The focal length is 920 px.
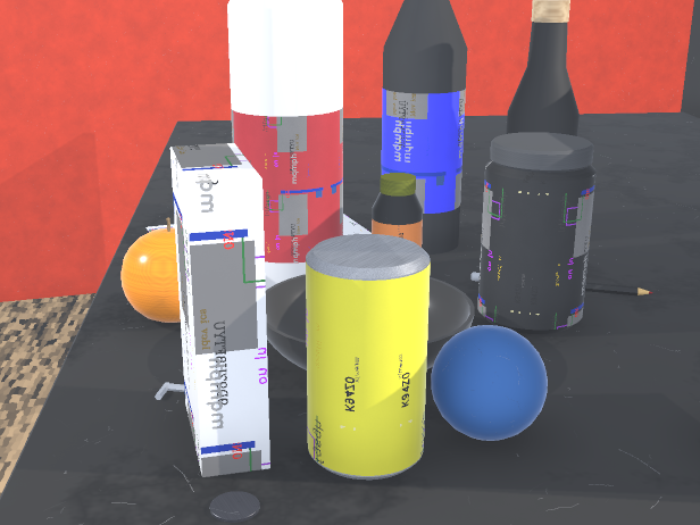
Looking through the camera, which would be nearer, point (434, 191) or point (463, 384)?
point (463, 384)

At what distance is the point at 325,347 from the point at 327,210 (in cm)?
25.3

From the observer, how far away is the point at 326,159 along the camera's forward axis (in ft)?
2.307

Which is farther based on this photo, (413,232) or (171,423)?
(413,232)

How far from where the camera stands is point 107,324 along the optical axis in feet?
2.299

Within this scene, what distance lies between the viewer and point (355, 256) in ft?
1.567

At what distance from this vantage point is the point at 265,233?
71.2 cm

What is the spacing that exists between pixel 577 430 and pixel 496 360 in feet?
0.279

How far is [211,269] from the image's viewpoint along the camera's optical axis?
462 mm

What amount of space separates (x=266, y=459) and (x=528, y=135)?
33.1 centimetres

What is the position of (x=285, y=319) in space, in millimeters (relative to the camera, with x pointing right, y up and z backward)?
(-46, -41, -660)

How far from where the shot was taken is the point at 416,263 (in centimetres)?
47.1

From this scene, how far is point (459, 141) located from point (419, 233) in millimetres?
113

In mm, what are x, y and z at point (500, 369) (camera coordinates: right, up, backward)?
(82, -59, -507)

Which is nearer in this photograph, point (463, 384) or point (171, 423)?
point (463, 384)

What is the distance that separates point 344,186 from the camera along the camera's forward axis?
1103 mm

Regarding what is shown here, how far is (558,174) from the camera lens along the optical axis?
25.47 inches
